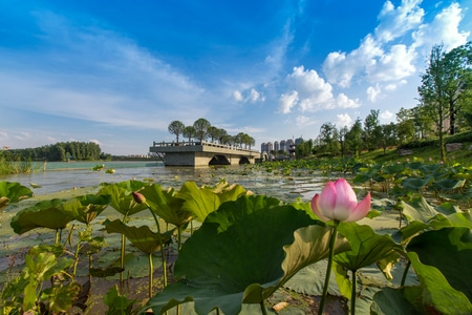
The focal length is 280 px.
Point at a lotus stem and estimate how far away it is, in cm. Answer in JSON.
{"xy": [162, 248], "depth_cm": 105.5}
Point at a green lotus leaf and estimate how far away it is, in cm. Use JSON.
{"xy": [205, 198], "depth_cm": 102.7}
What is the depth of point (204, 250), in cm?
94.4
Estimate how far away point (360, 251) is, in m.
0.928
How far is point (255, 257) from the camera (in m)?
0.927
